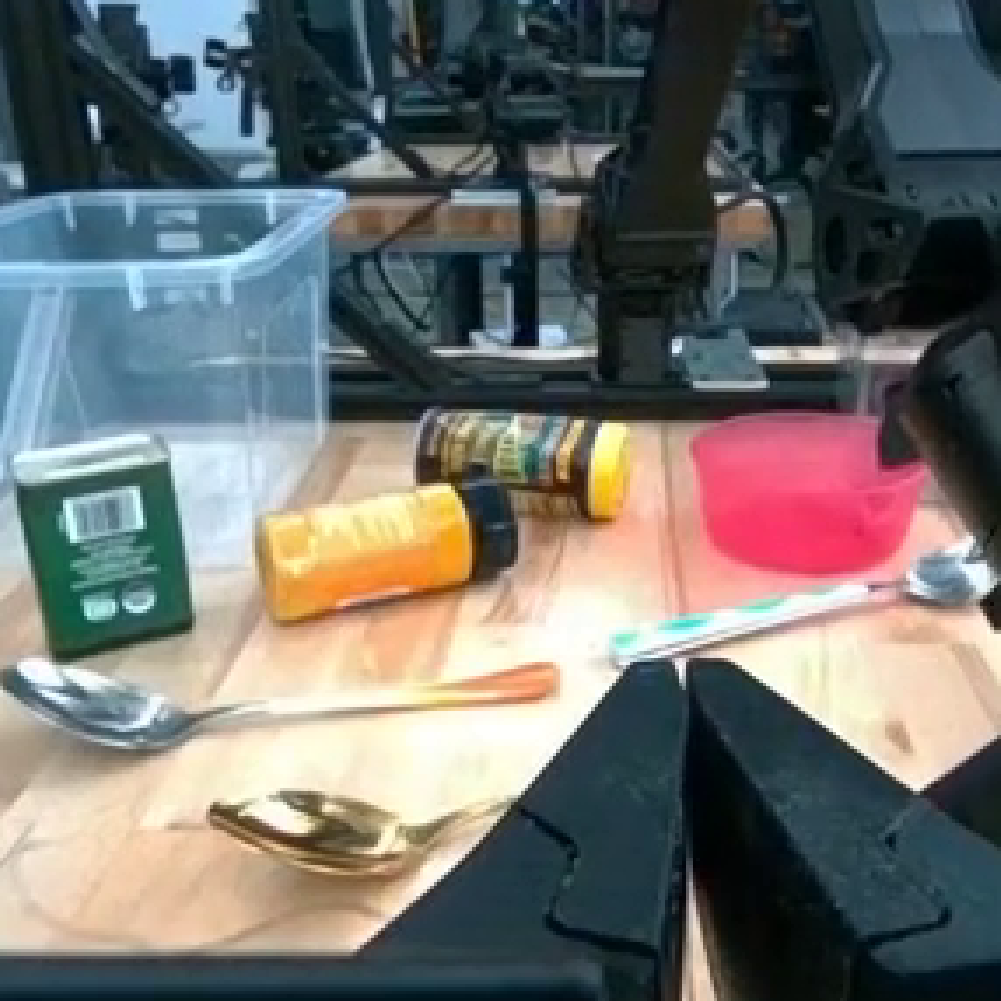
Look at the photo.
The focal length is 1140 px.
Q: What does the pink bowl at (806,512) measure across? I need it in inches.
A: 4.1 in
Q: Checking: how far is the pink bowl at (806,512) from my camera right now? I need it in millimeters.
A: 528 mm from the camera.
